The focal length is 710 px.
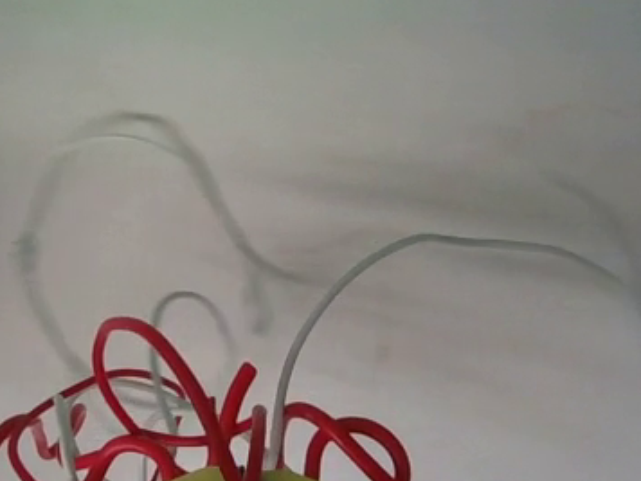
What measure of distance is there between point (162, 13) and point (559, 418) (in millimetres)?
176

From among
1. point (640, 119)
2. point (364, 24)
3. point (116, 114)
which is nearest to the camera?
point (640, 119)

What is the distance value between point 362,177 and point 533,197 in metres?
0.05

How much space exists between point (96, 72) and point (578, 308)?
17.7 cm

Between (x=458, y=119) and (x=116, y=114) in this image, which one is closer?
(x=458, y=119)

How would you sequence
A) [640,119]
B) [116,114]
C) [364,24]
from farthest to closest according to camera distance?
1. [116,114]
2. [364,24]
3. [640,119]

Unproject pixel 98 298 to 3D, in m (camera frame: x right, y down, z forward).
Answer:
(-0.079, 0.021, 0.246)

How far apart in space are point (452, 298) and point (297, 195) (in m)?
0.06

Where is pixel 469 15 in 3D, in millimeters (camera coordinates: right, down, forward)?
(40, -61, 199)

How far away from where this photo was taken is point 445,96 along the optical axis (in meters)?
0.20

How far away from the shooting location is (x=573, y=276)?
18.7 centimetres

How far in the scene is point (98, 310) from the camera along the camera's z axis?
24.5 cm

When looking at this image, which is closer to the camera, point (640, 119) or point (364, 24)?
point (640, 119)

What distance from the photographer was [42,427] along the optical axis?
249 mm

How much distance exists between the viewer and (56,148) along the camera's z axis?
255 millimetres

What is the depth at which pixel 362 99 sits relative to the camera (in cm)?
21.0

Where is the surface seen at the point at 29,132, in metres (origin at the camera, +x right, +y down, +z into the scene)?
(-0.111, -0.041, 0.261)

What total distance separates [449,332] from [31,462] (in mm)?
166

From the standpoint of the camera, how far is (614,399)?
0.18 metres

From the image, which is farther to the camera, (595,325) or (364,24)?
(364,24)

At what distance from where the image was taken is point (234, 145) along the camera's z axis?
22.6cm

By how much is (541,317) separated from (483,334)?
0.60 inches

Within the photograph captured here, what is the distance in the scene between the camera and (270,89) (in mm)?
221
